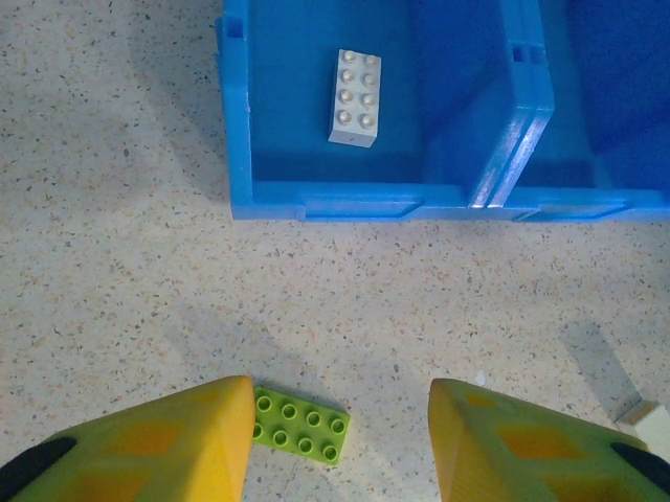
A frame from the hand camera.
Which would the camera see as farther away: the tray or the white lego located at x=355, y=82? Tell me briefly.
Answer:
Farther: the white lego
From the image, estimate how long the white lego located at x=355, y=82 really is. Give it in centimetres. Answer in a sentence.
Answer:
It measures roughly 6.7 cm.
Set the gripper width for the white lego located at x=355, y=82: how wide is it? Give it in centimetres. Tell me briefly.
Answer:
About 3.1 cm across.
Camera-to-lime green lego located at x=302, y=424 range? Give it in centimetres. Tell me briefly.
Answer:
Somewhere near 25.0 cm.
